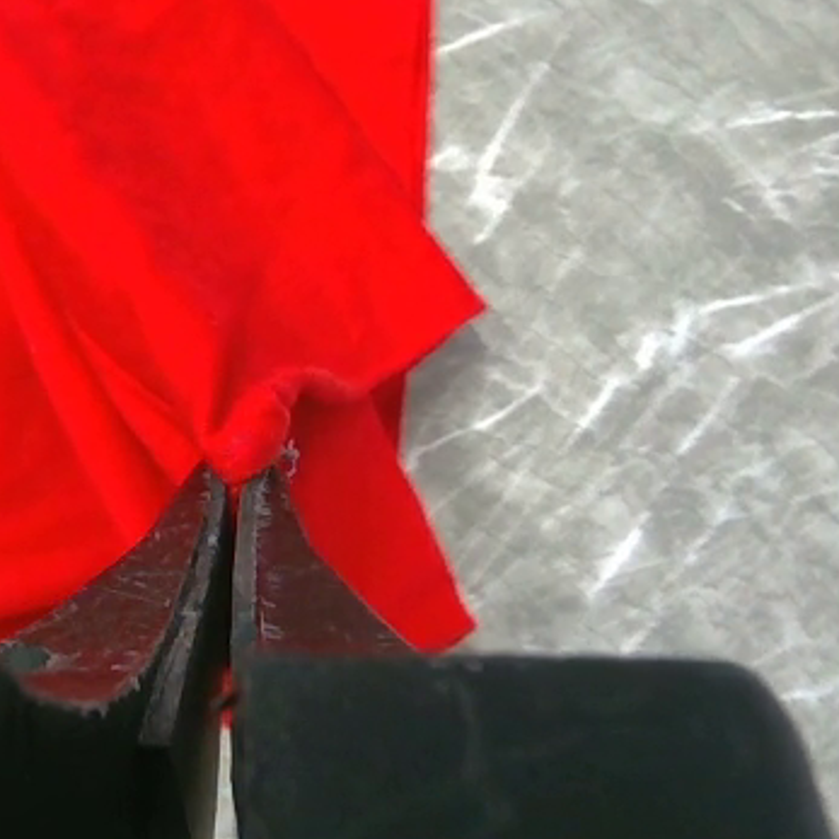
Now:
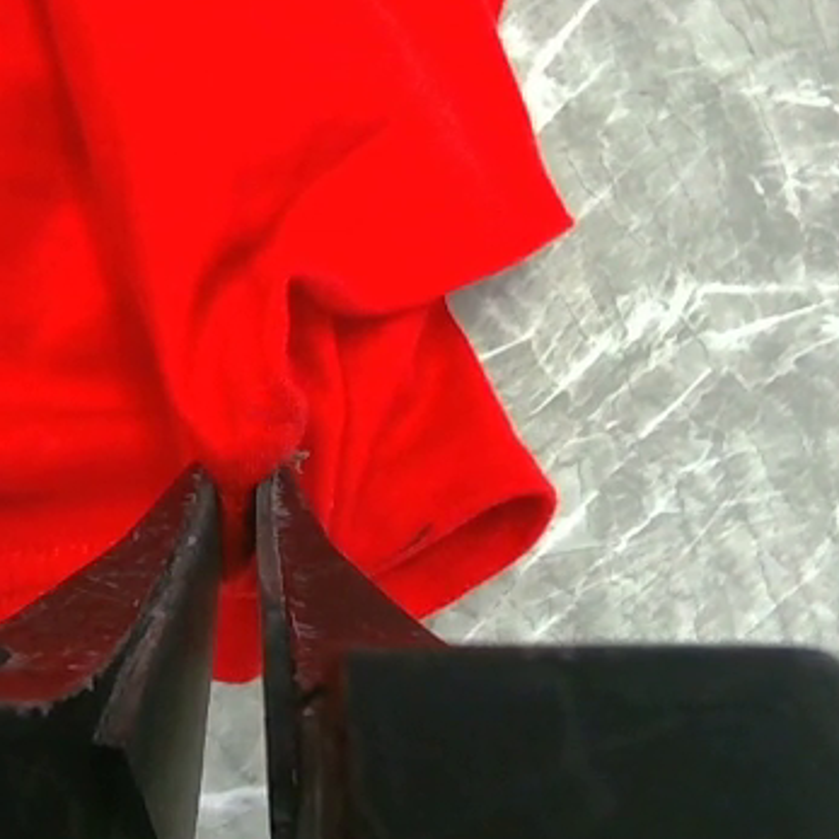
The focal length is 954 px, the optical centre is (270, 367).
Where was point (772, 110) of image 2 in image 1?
[728, 137]
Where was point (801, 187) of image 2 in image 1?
[784, 194]
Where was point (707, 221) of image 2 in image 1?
[690, 249]
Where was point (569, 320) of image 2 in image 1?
[574, 367]
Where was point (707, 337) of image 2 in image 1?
[724, 350]
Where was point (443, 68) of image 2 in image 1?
[375, 201]
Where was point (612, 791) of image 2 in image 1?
on the gripper
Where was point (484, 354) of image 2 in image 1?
[498, 413]
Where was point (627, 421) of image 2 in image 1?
[661, 443]
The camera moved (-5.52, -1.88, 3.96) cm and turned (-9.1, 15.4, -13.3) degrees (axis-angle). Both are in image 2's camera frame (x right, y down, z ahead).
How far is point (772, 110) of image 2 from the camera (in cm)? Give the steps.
In image 1: (728, 137)
Lens distortion: small
With the camera's turn undone = (728, 137) rotated by (9.1, -15.4, 13.3) degrees = (510, 79)
Parallax in x = 510 - 772 = -262 px
Pixels from centre = 510 - 270 = 240 px
Depth = (focal length × move right - pixels from centre × move ahead) / parallax = (954 × (-5.52) - 240 × 3.96) / (-262) = (-5266.08 - 950.4) / (-262) = -6216.48 / (-262) = 23.7 cm
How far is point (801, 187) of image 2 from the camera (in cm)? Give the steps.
In image 1: (784, 194)
Lens distortion: small
With the camera's turn undone = (784, 194) rotated by (9.1, -15.4, 13.3) degrees = (540, 147)
Parallax in x = 540 - 801 = -261 px
Pixels from centre = 540 - 270 = 270 px
Depth = (focal length × move right - pixels from centre × move ahead) / parallax = (954 × (-5.52) - 270 × 3.96) / (-261) = (-5266.08 - 1069.2) / (-261) = -6335.28 / (-261) = 24.3 cm
